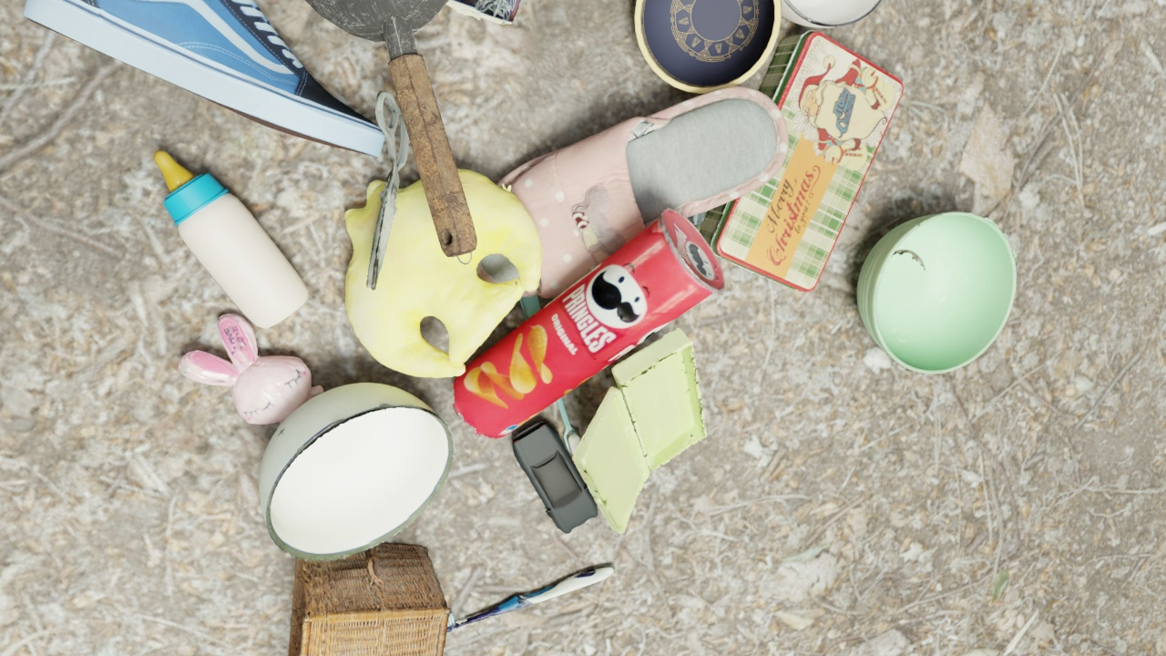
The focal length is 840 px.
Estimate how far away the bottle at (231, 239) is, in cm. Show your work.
Opposite edges: (156, 150), (287, 316)
Physical size parallel to the image plane ~ 15.7 cm
Size in the image = sqrt((287 - 156)**2 + (316 - 150)**2) = 211 px
Depth = focal length * physical size / size in the image = 840 * 15.7 / 211 = 62.5 cm
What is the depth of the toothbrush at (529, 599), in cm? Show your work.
Opposite edges: (447, 625), (614, 568)
Physical size parallel to the image plane ~ 16.6 cm
Size in the image = sqrt((614 - 447)**2 + (625 - 568)**2) = 176 px
Depth = focal length * physical size / size in the image = 840 * 16.6 / 176 = 79.2 cm
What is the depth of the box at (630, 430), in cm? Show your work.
Opposite edges: (693, 347), (582, 479)
Physical size parallel to the image plane ~ 14.5 cm
Size in the image = sqrt((693 - 582)**2 + (479 - 347)**2) = 172 px
Depth = focal length * physical size / size in the image = 840 * 14.5 / 172 = 70.8 cm
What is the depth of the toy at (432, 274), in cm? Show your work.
Opposite edges: (459, 169), (459, 375)
Physical size parallel to the image plane ~ 16.0 cm
Size in the image = 375 - 169 = 206 px
Depth = focal length * physical size / size in the image = 840 * 16.0 / 206 = 65.2 cm
